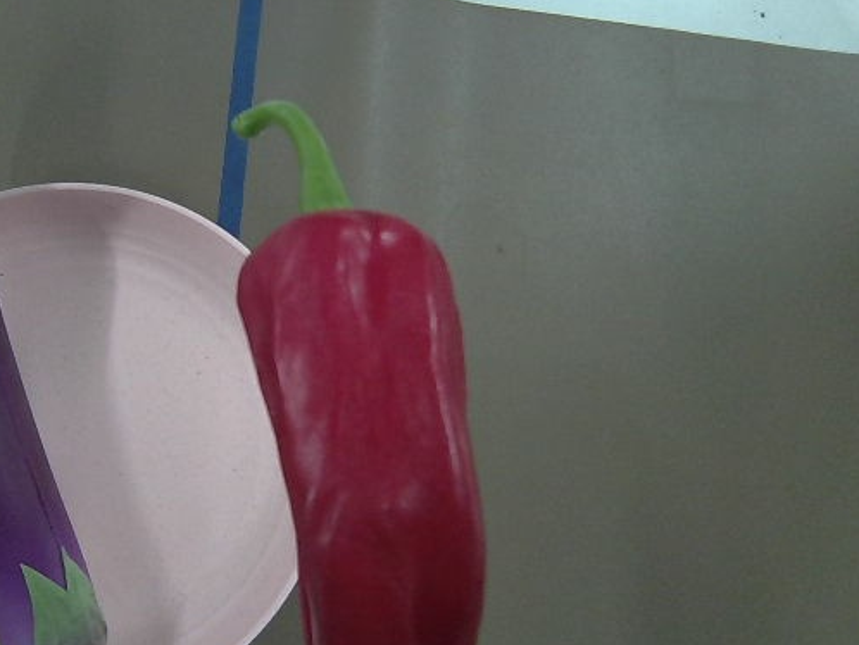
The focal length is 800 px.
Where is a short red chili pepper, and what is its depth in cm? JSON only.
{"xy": [347, 304], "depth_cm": 12.1}
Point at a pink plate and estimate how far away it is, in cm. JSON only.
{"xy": [116, 278], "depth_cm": 33.2}
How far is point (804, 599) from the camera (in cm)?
34.7
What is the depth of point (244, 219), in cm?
34.7
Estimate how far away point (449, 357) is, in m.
0.12
